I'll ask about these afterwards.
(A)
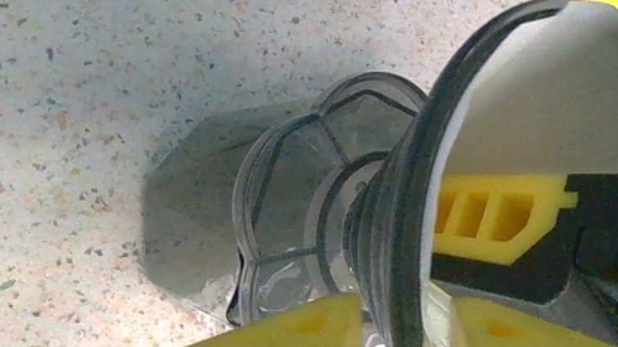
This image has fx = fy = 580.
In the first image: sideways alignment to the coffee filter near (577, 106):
4.1 cm to the right
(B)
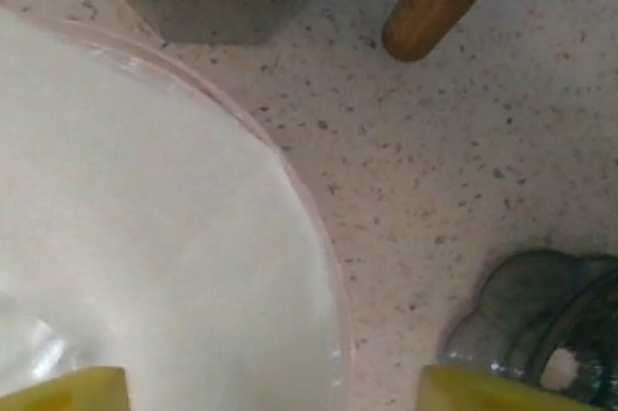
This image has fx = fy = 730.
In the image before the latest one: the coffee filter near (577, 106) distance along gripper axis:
6.0 cm
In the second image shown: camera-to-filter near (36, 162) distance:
11.0 cm
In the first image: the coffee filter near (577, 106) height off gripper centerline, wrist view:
1.0 cm up
